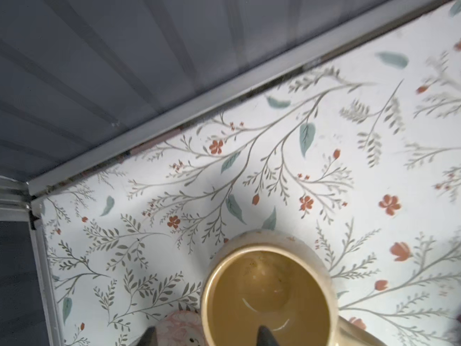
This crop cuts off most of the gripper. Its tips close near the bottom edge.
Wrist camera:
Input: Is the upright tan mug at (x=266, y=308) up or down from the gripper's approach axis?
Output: down
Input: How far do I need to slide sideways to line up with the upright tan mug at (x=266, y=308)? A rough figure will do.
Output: right 2 inches
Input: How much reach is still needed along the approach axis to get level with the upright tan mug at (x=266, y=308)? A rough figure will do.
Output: 4 inches
